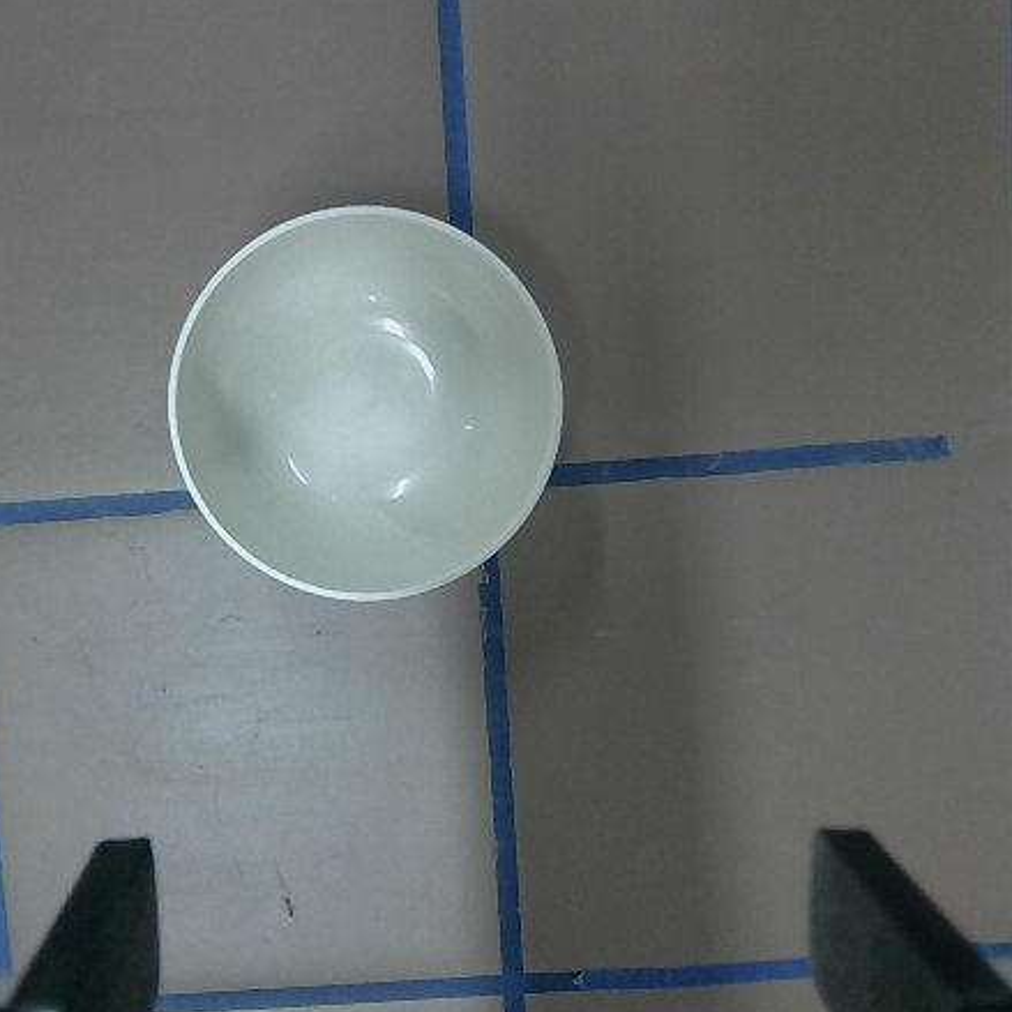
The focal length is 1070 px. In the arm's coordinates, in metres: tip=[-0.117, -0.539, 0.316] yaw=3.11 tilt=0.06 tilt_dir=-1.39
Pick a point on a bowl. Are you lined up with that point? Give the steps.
Bowl: pixel (365, 388)
Spot straight below the gripper: (439, 583)
Offset right in the image ≈ -0.029 m
Offset up in the image ≈ 0.077 m
Image right, in the arm's axes = (cos(yaw), sin(yaw)) = (cos(3.11), sin(3.11)) = (-1.000, 0.032)
Image up, in the arm's axes = (-sin(yaw), cos(yaw)) = (-0.032, -1.000)
Move = offset right × image right + offset up × image up = -0.029 × (-1.000, 0.032) + 0.077 × (-0.032, -1.000) = (0.027, -0.078) m
Target = tip + move = (-0.117, -0.539) + (0.027, -0.078) = (-0.090, -0.617) m
Length of the move = √(0.027² + (-0.078)²) = 0.083 m
Lined up (within 0.02 m)? 0.083 ≥ 0.02, so no
